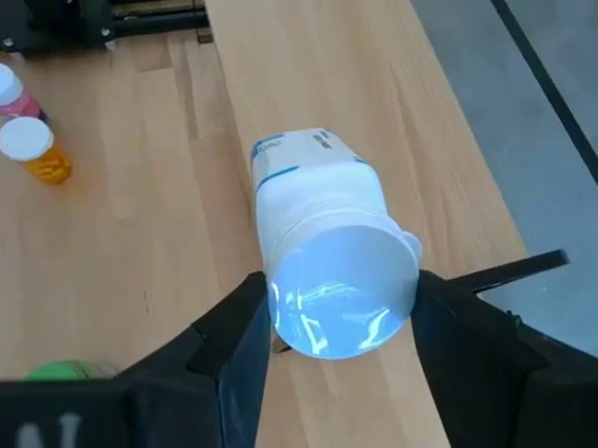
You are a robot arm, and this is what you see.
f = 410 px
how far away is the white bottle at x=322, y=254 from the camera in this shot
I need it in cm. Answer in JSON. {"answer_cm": 9.0}
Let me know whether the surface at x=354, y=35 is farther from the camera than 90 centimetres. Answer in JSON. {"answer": false}
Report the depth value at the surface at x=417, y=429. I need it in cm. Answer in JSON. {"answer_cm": 39.2}
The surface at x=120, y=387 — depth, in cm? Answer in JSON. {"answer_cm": 3.5}
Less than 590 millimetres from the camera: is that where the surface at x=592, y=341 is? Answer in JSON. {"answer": false}
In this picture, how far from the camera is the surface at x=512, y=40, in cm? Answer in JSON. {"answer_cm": 158.2}
